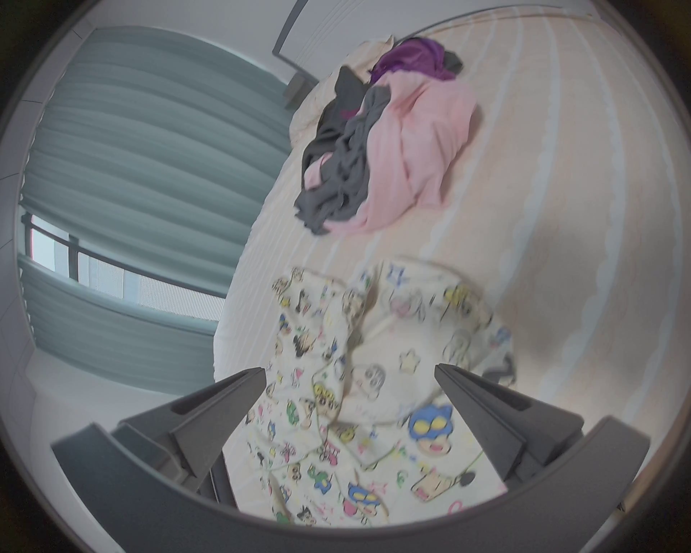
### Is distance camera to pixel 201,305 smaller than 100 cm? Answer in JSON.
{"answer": false}

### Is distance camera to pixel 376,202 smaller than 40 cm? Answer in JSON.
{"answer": true}

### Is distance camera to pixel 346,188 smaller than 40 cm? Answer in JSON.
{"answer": true}

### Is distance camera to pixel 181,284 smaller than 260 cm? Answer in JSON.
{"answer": true}

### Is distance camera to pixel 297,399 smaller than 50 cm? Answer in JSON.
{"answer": true}

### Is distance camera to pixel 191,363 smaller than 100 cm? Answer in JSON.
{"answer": false}

